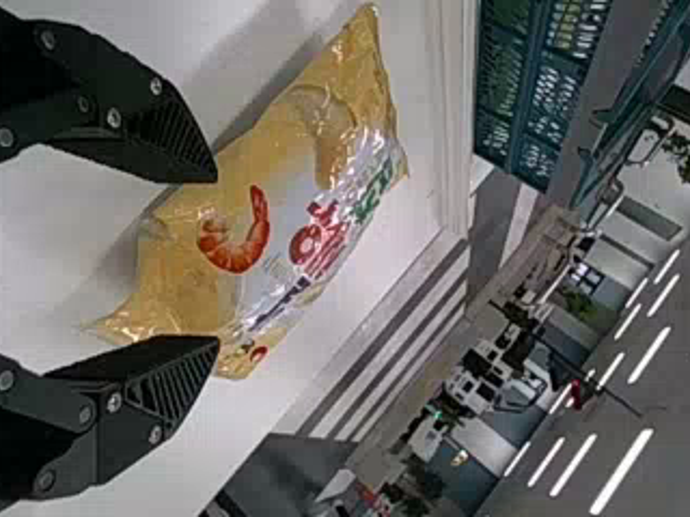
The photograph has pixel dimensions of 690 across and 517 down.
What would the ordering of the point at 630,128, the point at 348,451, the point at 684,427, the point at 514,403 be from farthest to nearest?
the point at 514,403 → the point at 348,451 → the point at 684,427 → the point at 630,128

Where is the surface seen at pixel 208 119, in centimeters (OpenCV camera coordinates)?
(-8.0, -8.2, 27.9)

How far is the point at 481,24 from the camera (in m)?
0.426

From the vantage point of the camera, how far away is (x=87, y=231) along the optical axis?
0.262 metres

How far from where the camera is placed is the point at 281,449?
3.621 meters

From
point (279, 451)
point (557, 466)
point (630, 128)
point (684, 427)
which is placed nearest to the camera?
point (630, 128)

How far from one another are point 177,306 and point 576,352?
48.076ft

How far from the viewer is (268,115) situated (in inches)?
10.66

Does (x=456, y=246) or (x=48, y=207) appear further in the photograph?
(x=456, y=246)

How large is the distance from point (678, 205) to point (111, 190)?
14.071 meters

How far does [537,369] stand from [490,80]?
12028 mm

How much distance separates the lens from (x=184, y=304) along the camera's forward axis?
28.5cm

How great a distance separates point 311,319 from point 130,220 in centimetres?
31.2

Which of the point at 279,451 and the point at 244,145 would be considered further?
the point at 279,451

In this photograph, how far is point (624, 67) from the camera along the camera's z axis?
343 mm

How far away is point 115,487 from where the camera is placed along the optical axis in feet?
1.456

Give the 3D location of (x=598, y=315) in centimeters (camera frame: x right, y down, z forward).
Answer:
(720.7, 162.9, 1288.4)

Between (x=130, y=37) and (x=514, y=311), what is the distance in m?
7.639

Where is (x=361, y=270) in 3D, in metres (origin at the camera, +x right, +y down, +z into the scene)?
(0.021, 0.015, 0.594)

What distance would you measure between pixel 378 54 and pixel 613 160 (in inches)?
16.32

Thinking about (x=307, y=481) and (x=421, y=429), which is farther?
(x=421, y=429)

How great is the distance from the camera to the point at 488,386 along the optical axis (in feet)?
31.126

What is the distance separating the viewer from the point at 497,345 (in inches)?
354.38
